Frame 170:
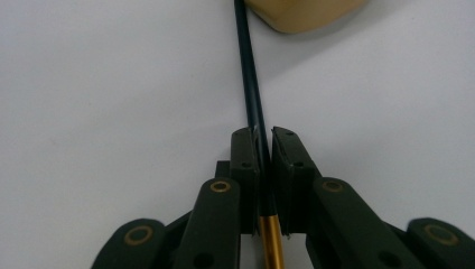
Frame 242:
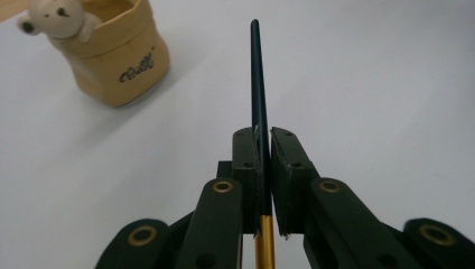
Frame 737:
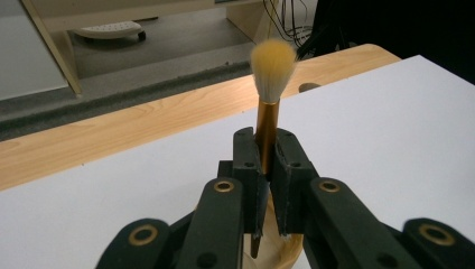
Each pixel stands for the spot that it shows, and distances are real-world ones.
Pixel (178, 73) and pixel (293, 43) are 86.8 cm apart.
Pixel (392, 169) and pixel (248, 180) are 27.1 cm apart.
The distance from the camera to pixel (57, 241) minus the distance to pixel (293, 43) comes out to -153.9 cm.
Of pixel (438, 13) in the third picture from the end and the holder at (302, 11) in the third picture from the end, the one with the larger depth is pixel (438, 13) in the third picture from the end.
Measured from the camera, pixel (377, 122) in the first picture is 11.4 cm away.
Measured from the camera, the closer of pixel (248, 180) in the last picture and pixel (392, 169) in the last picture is pixel (248, 180) in the last picture.
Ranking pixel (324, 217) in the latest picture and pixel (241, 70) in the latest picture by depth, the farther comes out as pixel (241, 70) in the latest picture.
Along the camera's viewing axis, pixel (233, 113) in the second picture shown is 21.7 cm out.
